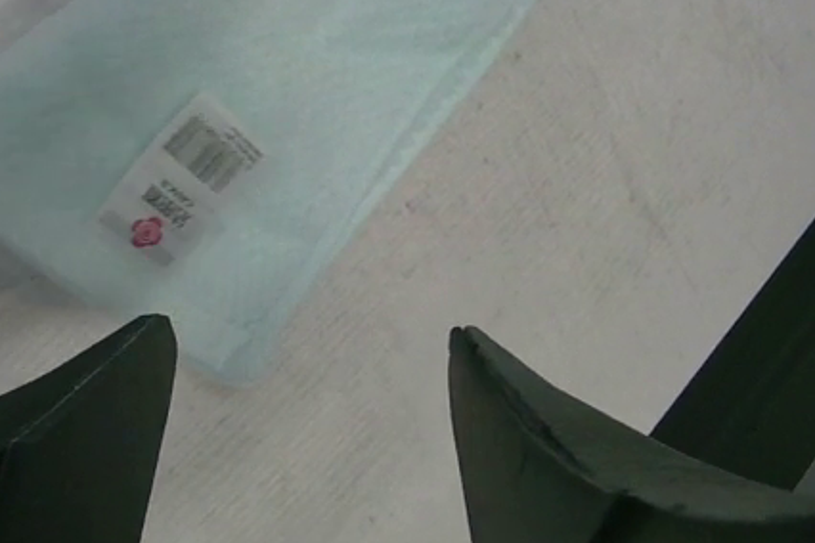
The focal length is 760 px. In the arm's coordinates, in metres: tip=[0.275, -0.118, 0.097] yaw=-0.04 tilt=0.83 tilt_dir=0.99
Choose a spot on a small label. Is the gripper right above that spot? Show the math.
Small label: pixel (165, 205)
Going straight down, the gripper lands at: (183, 264)
Gap right in the picture ≈ -0.005 m
Gap up in the picture ≈ 0.018 m
Picture right, in the arm's axes = (cos(yaw), sin(yaw)) = (cos(-0.04), sin(-0.04)) = (0.999, -0.040)
Picture up, in the arm's axes = (-sin(yaw), cos(yaw)) = (0.040, 0.999)
Move = gap right * picture right + gap up * picture up = -0.005 * (0.999, -0.040) + 0.018 * (0.040, 0.999) = (-0.004, 0.018) m
Target = tip + move = (0.275, -0.118) + (-0.004, 0.018) = (0.271, -0.100) m
Length of the move = sqrt((-0.004)^2 + 0.018^2) = 0.018 m
Lined up (within 0.02 m)? 0.018 < 0.02, so yes
